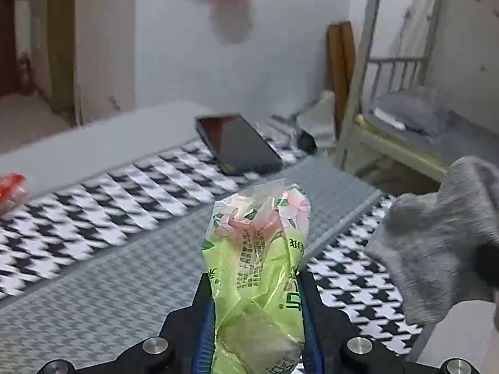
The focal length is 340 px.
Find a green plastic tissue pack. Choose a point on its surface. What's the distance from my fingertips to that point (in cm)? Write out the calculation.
Where the fingertips would meet: pixel (255, 283), depth: about 13.1 cm
Green plastic tissue pack: pixel (257, 229), depth: about 12.4 cm
Ahead = object depth - fingertip depth = 12.4 - 13.1 = -0.7 cm
Right of the fingertips: about 0.1 cm
Down from the fingertips: about -2.3 cm
Distance = sqrt(ahead^2 + right^2 + down^2) = sqrt((-0.7)^2 + 0.1^2 + (-2.3)^2) = 2.4 cm
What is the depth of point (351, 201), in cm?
37.7
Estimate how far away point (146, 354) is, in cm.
7.7
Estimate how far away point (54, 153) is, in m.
0.40
